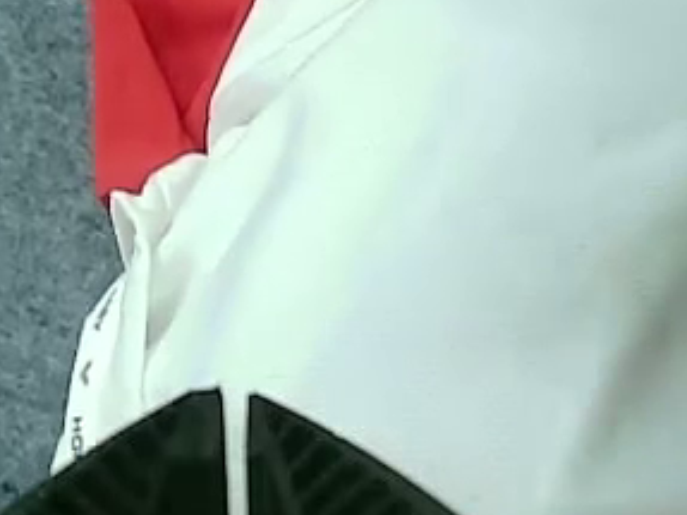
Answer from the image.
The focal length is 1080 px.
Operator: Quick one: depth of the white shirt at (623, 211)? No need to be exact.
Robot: 17 centimeters
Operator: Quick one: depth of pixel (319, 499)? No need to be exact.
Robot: 11 centimeters
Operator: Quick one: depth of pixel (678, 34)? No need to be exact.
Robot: 18 centimeters
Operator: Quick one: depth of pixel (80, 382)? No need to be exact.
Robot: 22 centimeters
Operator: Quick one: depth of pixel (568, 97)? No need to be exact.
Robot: 18 centimeters
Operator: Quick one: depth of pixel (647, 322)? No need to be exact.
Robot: 17 centimeters
